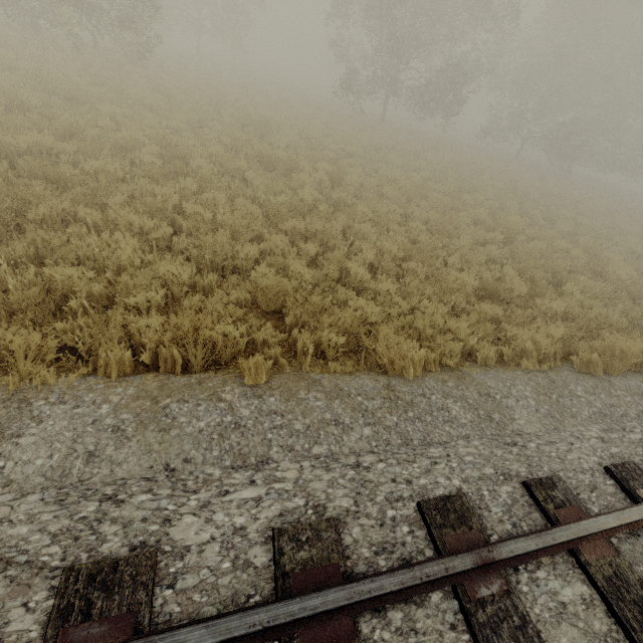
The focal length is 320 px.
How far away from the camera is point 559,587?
8.20 ft

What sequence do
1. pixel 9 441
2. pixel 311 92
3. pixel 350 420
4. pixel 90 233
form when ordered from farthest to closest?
pixel 311 92 > pixel 90 233 > pixel 350 420 > pixel 9 441

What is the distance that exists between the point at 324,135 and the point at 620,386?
1800 cm

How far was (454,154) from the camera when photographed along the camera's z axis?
80.4 ft

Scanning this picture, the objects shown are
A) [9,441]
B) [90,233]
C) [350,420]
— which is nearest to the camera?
[9,441]

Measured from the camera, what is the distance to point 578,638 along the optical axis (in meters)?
2.27

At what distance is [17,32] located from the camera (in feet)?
54.1

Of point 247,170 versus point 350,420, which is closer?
point 350,420

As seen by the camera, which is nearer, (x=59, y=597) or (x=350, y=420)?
(x=59, y=597)

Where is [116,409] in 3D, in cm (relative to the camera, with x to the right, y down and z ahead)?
(-184, 79, 288)

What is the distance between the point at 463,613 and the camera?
219cm

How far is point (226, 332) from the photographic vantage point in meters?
3.95

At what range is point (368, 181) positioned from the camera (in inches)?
491

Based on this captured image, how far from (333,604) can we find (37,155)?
9.47m

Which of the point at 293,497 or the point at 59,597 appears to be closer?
the point at 59,597

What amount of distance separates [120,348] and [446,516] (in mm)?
3741

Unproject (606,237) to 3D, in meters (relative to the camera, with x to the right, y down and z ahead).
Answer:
(13.12, -3.87, 14.81)

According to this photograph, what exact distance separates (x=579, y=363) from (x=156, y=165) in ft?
32.5

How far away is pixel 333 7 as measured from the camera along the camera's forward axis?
24.6 metres

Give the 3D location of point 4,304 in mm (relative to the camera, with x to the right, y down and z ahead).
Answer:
(-4013, -210, 4070)

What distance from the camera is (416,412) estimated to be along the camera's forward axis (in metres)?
3.70
